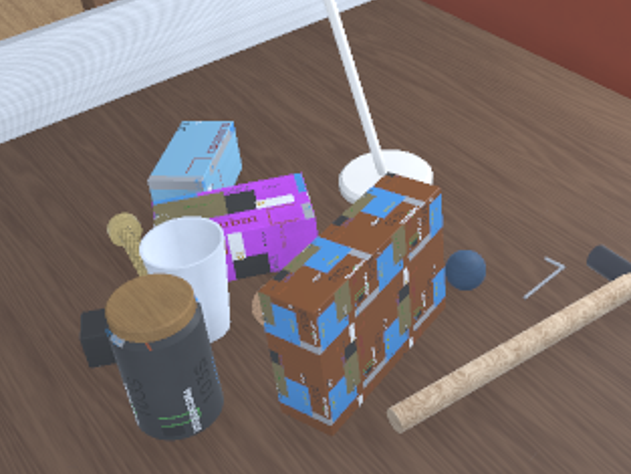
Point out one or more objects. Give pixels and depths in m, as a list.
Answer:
- jar [164, 356]: 0.841 m
- ball [464, 269]: 1.004 m
- cup [204, 275]: 0.951 m
- box [253, 222]: 1.062 m

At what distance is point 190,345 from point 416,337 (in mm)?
242

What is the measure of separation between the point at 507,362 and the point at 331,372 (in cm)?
17.5

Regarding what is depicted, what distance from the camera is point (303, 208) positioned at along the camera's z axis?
107.2cm

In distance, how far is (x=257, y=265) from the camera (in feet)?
3.551

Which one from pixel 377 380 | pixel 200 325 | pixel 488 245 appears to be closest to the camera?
pixel 200 325

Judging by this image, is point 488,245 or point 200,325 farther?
point 488,245

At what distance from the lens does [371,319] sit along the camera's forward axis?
88.8cm

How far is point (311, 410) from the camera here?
2.913 ft

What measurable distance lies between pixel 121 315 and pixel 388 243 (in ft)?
0.786

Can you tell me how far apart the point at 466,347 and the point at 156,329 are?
31.5cm

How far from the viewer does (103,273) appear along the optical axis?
112.7 centimetres

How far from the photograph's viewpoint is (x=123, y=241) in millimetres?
1133

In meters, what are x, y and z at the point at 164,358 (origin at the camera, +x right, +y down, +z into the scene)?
(-0.129, 0.104, 0.843)

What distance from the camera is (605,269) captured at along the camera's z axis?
100.6 cm

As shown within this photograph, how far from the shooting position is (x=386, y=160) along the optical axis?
1215mm

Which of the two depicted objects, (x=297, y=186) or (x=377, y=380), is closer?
(x=377, y=380)

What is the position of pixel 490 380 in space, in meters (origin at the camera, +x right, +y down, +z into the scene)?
(0.163, 0.133, 0.913)
